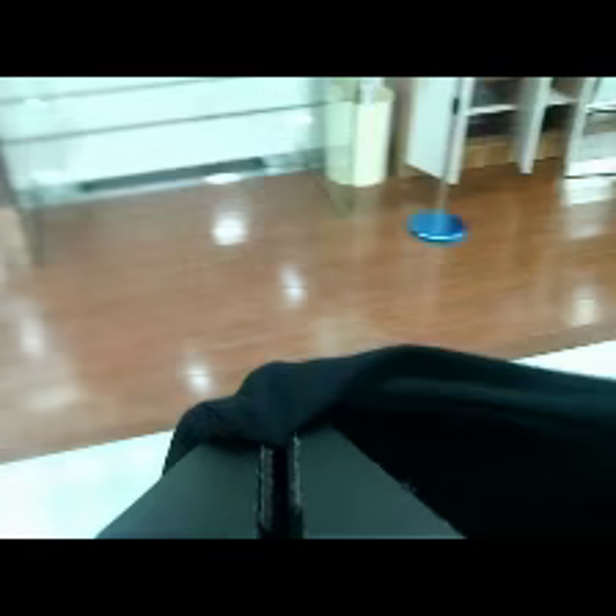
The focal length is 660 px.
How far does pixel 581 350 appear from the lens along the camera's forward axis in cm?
103.9

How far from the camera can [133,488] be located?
2.819 ft

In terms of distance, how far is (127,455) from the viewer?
90.3cm
